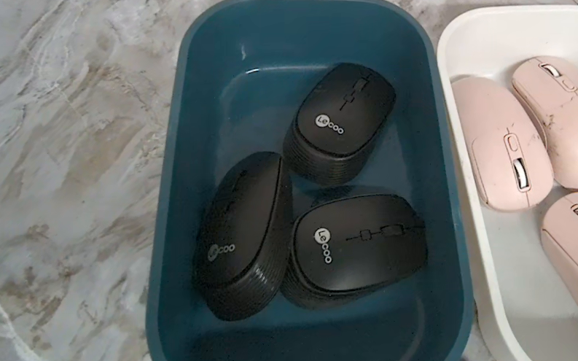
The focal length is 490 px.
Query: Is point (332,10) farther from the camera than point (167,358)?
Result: yes
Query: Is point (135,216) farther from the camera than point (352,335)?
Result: yes
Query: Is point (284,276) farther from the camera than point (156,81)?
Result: no
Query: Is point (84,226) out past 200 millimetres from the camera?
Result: yes
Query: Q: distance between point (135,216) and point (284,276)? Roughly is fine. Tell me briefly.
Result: My estimate is 114 millimetres.
